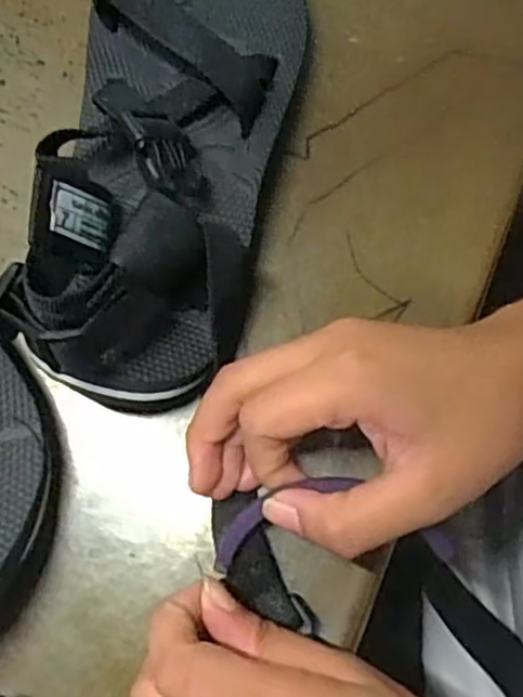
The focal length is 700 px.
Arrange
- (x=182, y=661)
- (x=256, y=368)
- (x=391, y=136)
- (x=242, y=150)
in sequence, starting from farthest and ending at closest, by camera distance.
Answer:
1. (x=391, y=136)
2. (x=242, y=150)
3. (x=256, y=368)
4. (x=182, y=661)

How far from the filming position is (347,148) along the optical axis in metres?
0.330

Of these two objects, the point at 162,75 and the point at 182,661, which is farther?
the point at 162,75

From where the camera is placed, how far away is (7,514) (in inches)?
10.33

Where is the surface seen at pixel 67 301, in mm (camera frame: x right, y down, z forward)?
(-67, -17, 239)

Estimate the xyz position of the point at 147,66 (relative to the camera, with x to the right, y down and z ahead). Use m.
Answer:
(-0.052, -0.130, 0.306)

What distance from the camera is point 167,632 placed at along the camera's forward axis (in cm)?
22.9

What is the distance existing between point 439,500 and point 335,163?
0.166 metres

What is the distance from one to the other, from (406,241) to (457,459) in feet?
0.380

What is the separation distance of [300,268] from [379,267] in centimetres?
3.6

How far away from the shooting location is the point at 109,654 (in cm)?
27.7

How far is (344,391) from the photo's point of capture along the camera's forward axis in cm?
23.7

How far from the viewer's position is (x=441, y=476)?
0.238 metres

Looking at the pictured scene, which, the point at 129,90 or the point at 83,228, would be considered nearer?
the point at 83,228

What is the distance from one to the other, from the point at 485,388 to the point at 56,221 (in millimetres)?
164

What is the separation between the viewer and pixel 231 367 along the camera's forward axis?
0.262 meters

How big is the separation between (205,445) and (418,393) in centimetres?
8.2

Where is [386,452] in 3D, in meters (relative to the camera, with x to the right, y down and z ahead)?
(0.043, 0.035, 0.245)

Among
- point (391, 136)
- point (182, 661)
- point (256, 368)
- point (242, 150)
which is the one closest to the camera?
point (182, 661)

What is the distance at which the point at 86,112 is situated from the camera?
29.6 cm

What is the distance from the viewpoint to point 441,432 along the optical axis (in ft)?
0.782

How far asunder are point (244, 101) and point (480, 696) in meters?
0.321
